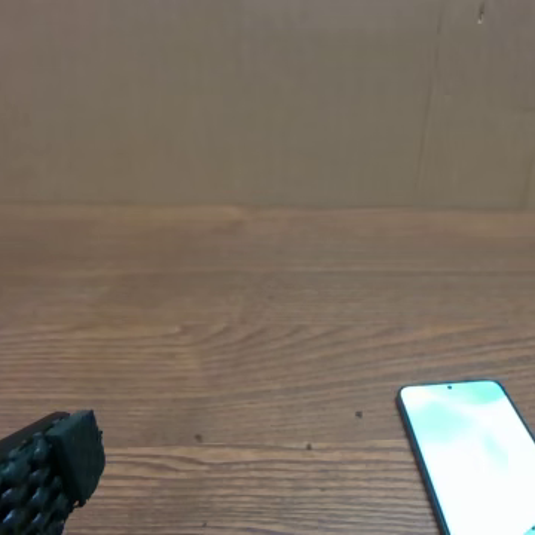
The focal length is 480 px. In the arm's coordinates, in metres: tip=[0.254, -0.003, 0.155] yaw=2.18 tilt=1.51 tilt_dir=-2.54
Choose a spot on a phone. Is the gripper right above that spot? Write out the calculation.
Phone: at (494, 488)
Where the gripper would land: below the image
Gap right in the image ≈ 0.106 m
Gap up in the image ≈ 0.105 m
Image right, in the arm's axes = (cos(yaw), sin(yaw)) = (cos(2.18), sin(2.18)) = (-0.572, 0.820)
Image up, in the arm's axes = (-sin(yaw), cos(yaw)) = (-0.820, -0.572)
Move = gap right * image right + gap up * image up = 0.106 * (-0.572, 0.820) + 0.105 * (-0.820, -0.572) = (-0.147, 0.027) m
Target = tip + move = (0.254, -0.003) + (-0.147, 0.027) = (0.107, 0.024) m
Distance to move = sqrt((-0.147)^2 + 0.027^2) = 0.149 m
Lined up (within 0.02 m)? 0.149 >= 0.02, so no
